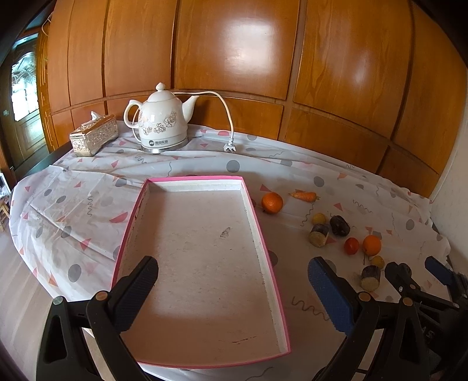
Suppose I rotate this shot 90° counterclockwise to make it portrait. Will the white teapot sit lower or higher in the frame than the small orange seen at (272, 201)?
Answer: lower
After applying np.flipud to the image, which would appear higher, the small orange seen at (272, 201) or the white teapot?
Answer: the small orange
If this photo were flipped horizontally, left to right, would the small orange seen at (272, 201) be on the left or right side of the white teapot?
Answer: left
